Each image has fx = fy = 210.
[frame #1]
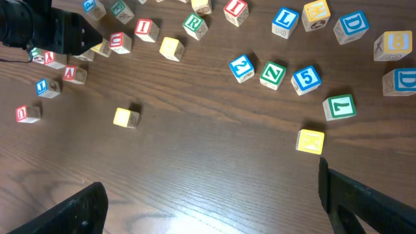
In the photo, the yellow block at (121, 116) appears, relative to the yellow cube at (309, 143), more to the left.
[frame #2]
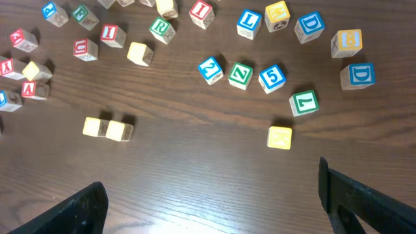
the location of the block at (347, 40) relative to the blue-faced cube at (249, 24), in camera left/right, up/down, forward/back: 0.136 m to the right, 0.037 m down and 0.032 m back
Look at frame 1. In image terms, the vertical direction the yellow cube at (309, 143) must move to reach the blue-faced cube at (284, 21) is up.
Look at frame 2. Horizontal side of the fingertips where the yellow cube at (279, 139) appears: right
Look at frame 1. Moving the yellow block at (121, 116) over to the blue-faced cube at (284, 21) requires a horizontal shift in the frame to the right.
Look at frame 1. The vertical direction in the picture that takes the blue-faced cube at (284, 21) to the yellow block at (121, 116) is down.
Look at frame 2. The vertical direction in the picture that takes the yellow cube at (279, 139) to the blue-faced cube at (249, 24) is up.
